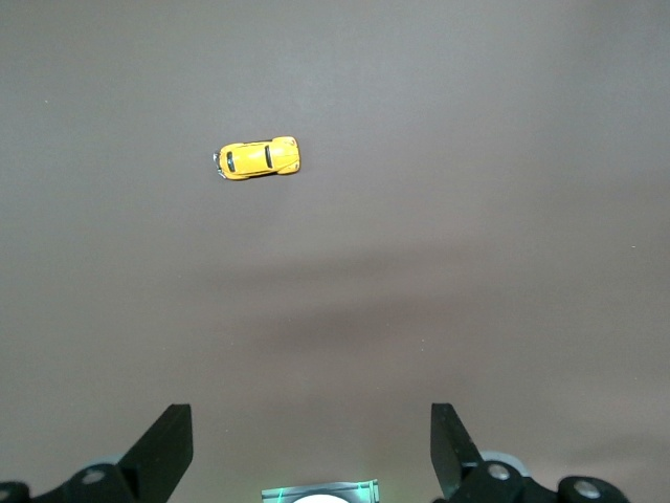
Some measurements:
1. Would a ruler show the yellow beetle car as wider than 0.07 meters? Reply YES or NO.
NO
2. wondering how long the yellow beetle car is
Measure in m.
0.112
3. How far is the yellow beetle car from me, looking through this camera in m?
0.523
